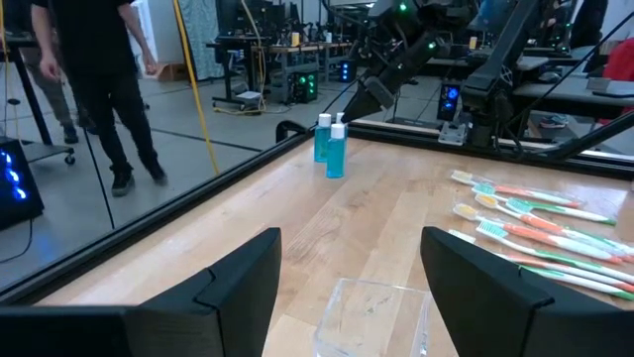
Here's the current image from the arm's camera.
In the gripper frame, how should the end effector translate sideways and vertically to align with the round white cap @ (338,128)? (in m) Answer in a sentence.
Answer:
It's 0.018 meters right and 0.041 meters down.
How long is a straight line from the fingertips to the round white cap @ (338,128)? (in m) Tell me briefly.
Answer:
Something like 0.425 meters.
